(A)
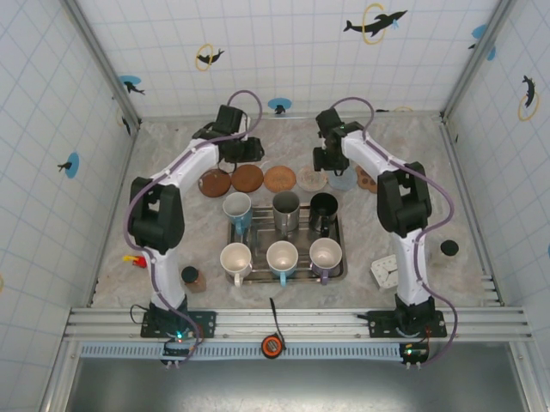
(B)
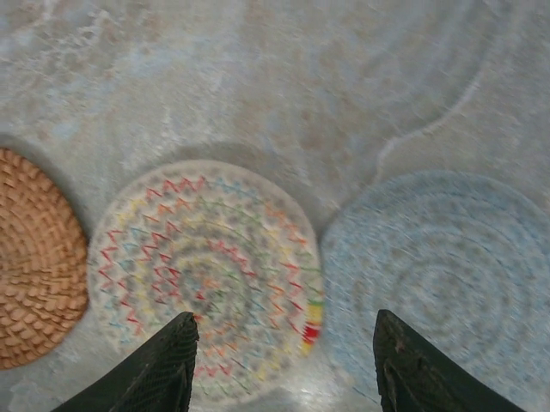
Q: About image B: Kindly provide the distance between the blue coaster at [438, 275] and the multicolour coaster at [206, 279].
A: It's about 9.5cm.
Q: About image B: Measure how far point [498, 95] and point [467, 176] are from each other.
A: ~3.5cm
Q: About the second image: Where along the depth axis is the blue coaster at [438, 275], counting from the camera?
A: Close to 13.4cm.
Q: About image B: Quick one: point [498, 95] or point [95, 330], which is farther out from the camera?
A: I'd go with point [95, 330].
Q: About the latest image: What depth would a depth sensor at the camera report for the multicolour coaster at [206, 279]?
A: Somewhere near 14.3cm.
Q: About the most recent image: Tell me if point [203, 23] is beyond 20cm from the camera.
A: No
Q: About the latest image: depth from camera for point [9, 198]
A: It's 14.9cm away.
